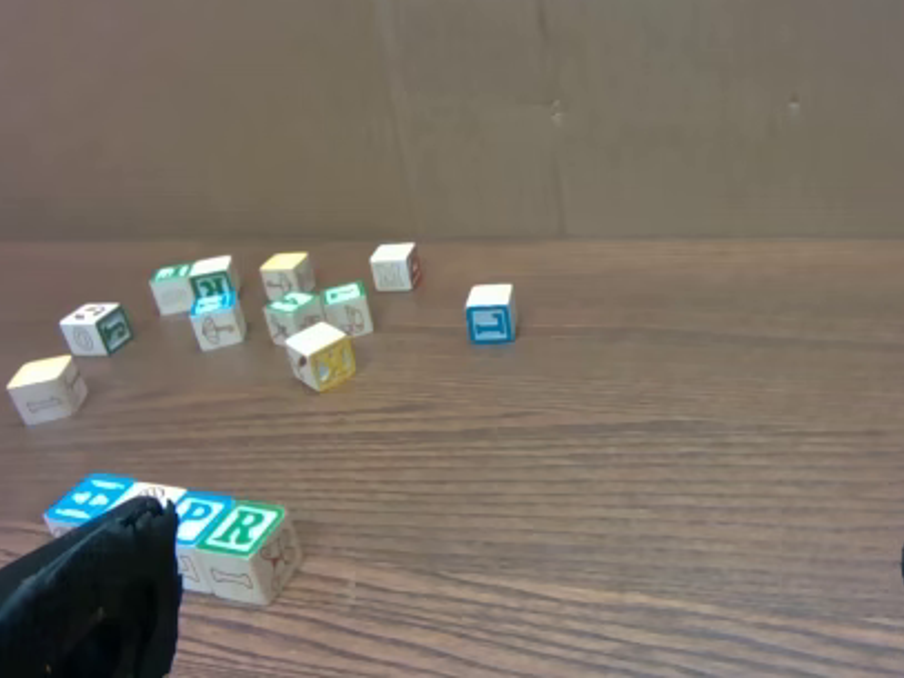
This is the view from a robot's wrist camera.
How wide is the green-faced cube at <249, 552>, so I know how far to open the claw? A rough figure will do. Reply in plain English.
The green-faced cube at <249, 552> is approximately 4 centimeters in width.

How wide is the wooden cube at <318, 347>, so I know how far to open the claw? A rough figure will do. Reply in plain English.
The wooden cube at <318, 347> is approximately 4 centimeters in width.

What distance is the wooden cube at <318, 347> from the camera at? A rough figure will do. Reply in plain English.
Seen from the camera, the wooden cube at <318, 347> lies at a depth of 46 centimeters.

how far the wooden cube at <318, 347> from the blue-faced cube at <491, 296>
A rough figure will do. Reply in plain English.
Measured in 3D, the distance from the wooden cube at <318, 347> to the blue-faced cube at <491, 296> is 12 centimeters.

